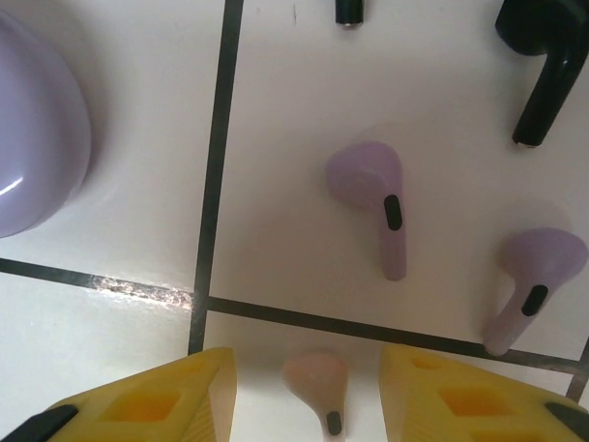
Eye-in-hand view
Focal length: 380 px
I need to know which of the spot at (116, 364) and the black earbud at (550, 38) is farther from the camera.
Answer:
The spot at (116, 364)
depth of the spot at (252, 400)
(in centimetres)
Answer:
10.4 cm
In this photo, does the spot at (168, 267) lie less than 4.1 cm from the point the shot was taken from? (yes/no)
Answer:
No
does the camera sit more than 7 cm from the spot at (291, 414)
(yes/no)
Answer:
Yes
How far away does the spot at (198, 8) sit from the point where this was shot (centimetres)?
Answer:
8.2 cm
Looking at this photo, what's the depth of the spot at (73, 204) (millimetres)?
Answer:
94 mm
